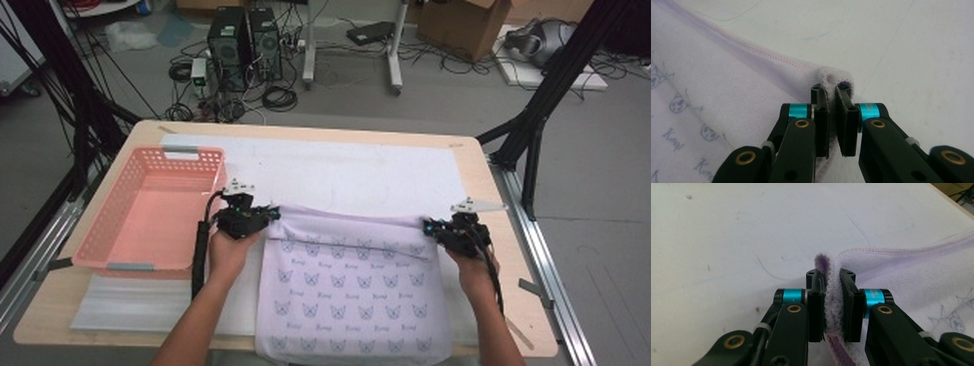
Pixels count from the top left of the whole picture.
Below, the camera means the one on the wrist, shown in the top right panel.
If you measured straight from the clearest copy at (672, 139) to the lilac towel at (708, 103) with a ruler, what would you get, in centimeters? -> 4.5 cm
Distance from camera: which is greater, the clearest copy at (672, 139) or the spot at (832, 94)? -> the clearest copy at (672, 139)
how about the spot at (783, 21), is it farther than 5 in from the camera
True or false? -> true
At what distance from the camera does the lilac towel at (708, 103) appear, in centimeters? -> 14.6 cm
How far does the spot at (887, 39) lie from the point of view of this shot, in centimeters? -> 19.4 cm
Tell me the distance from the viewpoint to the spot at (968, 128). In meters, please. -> 0.132 m
